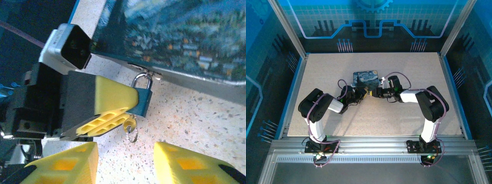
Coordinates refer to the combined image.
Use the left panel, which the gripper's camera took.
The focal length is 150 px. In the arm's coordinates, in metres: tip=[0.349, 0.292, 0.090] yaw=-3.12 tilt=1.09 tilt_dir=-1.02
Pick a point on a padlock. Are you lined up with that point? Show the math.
Padlock: at (144, 100)
Where the gripper would land if lowered vertically: (182, 152)
Error right in the image ≈ -0.006 m
Error up in the image ≈ 0.041 m
Image right, in the arm's axes = (cos(yaw), sin(yaw)) = (cos(-3.12), sin(-3.12)) = (-1.000, -0.022)
Image up, in the arm's axes = (-sin(yaw), cos(yaw)) = (0.022, -1.000)
Move = error right × image right + error up × image up = -0.006 × (-1.000, -0.022) + 0.041 × (0.022, -1.000) = (0.007, -0.041) m
Target = tip + move = (0.349, 0.292) + (0.007, -0.041) = (0.356, 0.251) m
Length of the move = √(0.007² + (-0.041)²) = 0.042 m
Lined up (within 0.02 m)? 0.042 ≥ 0.02, so no
